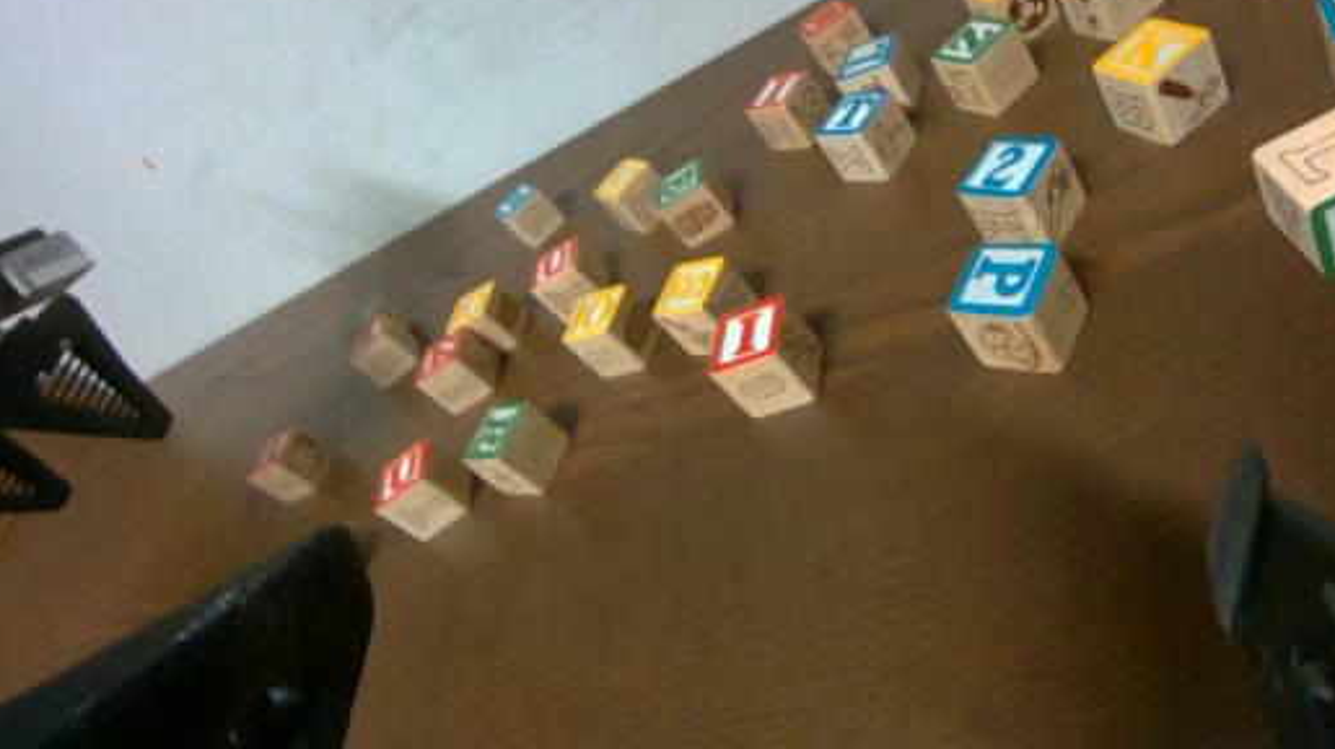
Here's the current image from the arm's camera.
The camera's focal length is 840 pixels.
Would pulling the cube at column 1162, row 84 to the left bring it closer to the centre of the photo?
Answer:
Yes.
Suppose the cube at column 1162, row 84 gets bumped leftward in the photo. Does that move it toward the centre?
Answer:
Yes.
